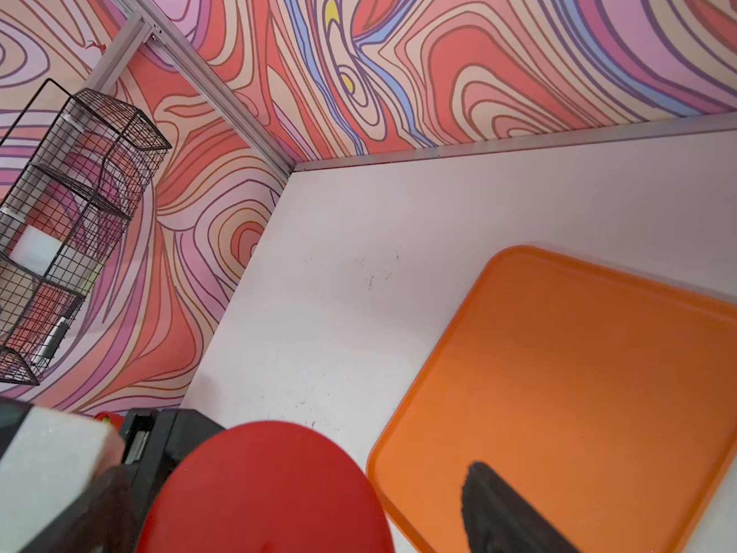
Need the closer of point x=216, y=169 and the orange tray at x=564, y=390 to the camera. orange tray at x=564, y=390
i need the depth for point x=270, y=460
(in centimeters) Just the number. 9.2
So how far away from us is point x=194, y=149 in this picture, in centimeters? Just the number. 69.1
